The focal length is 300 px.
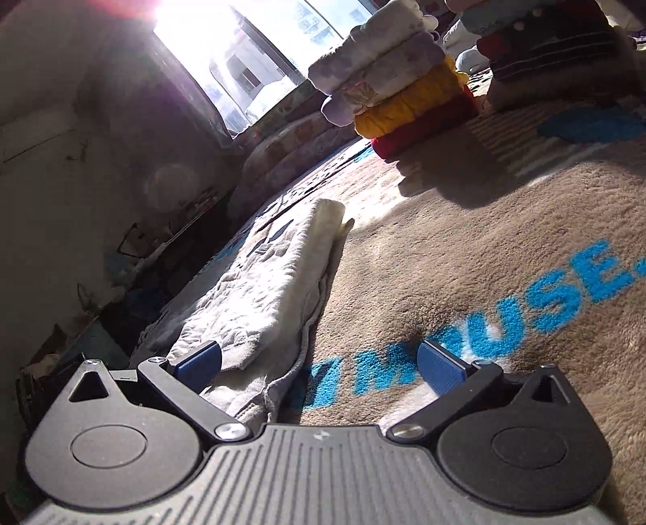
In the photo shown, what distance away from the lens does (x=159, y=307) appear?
147.8 centimetres

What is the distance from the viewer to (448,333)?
0.448 feet

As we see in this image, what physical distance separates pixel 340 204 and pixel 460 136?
0.194 m

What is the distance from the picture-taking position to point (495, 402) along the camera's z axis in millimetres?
69

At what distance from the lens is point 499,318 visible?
119 mm

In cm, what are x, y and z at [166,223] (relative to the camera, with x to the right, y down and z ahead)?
(-120.4, -38.9, 211.8)

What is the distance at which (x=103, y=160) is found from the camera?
6.257 ft

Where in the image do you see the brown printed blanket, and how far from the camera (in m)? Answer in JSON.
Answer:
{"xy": [464, 258], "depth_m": 0.167}

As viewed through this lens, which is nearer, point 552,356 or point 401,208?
point 552,356

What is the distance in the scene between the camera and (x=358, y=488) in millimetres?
40

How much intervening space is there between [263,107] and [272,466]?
2.093 meters

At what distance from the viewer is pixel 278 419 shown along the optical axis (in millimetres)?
169

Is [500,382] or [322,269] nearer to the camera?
[500,382]

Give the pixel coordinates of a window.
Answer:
(250,52)

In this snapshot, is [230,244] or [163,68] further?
[163,68]

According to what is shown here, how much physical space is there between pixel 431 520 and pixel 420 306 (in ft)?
0.467

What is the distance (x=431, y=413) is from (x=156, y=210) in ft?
8.328

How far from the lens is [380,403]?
13.3 centimetres

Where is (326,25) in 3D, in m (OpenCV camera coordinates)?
(0.037, -1.509, 1.371)
